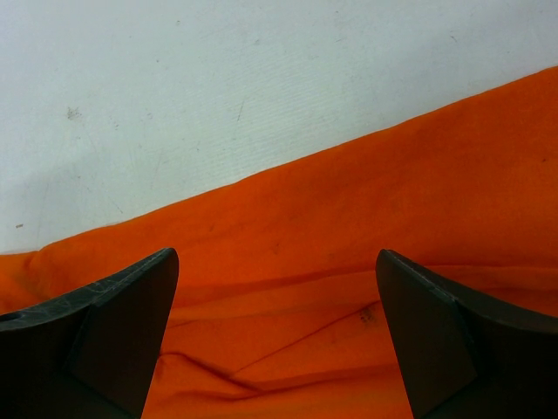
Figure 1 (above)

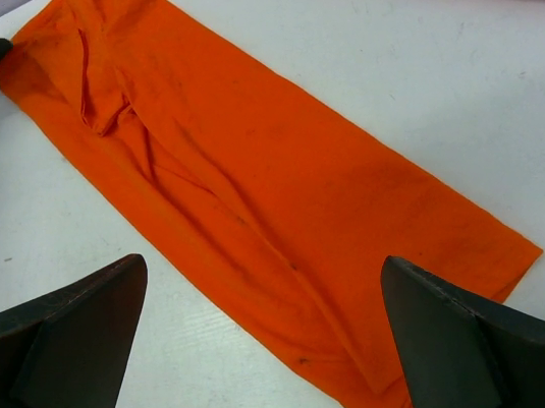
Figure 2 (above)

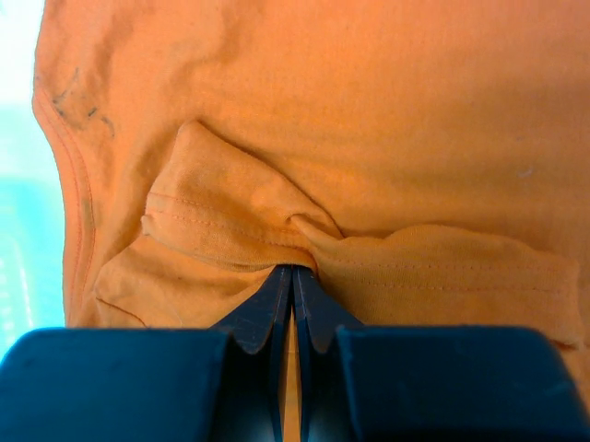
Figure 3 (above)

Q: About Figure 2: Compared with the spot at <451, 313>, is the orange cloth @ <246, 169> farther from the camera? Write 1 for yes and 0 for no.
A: 1
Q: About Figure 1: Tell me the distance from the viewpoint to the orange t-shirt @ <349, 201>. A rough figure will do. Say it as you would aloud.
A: Twenty-four centimetres
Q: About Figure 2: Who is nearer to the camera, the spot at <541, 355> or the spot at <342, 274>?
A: The spot at <541, 355>
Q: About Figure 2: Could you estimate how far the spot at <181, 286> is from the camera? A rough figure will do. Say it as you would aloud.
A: Thirty-six centimetres
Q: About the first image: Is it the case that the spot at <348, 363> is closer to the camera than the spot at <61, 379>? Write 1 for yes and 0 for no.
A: 0
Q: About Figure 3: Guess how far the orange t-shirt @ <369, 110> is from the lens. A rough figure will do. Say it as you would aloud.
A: Thirteen centimetres
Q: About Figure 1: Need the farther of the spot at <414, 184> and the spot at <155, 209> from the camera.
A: The spot at <155, 209>
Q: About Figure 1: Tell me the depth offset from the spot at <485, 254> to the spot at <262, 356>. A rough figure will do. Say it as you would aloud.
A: Four centimetres
